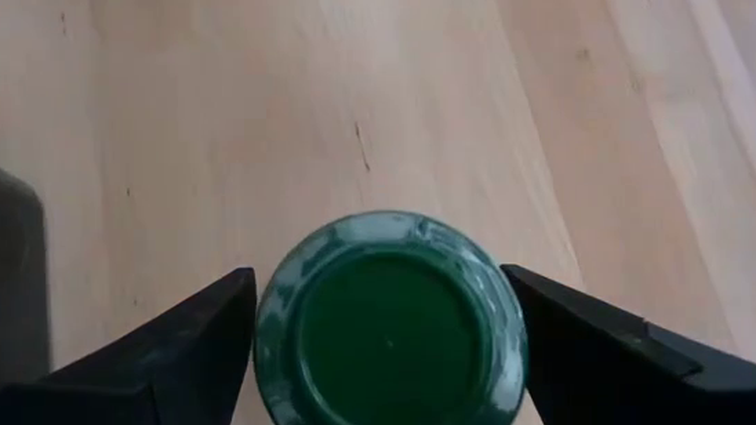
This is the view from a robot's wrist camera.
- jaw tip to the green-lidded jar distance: 1.5 inches
